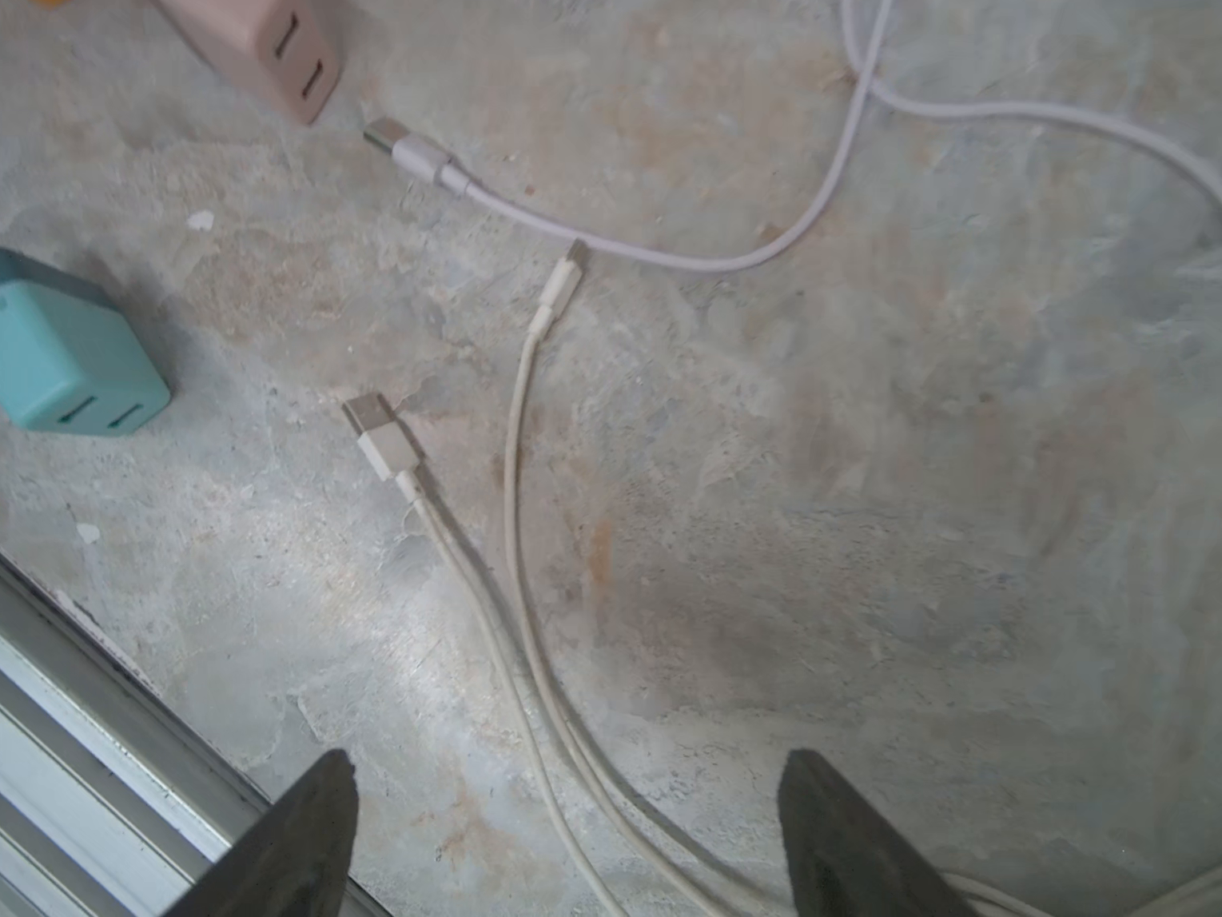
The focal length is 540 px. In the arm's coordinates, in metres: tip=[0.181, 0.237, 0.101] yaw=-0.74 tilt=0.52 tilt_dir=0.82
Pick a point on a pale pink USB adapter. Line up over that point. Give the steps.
Pale pink USB adapter: at (241, 9)
Going straight down, the gripper lands at: (567, 635)
Error right in the picture: about -0.098 m
Error up in the picture: about 0.179 m
Picture right, in the arm's axes = (cos(yaw), sin(yaw)) = (cos(-0.74), sin(-0.74)) = (0.738, -0.674)
Picture up, in the arm's axes = (-sin(yaw), cos(yaw)) = (0.674, 0.738)
Move = error right * picture right + error up * picture up = -0.098 * (0.738, -0.674) + 0.179 * (0.674, 0.738) = (0.048, 0.198) m
Target = tip + move = (0.181, 0.237) + (0.048, 0.198) = (0.229, 0.435) m
Distance to move = sqrt(0.048^2 + 0.198^2) = 0.204 m
Lined up to begin with (within 0.02 m)? 0.204 >= 0.02, so no
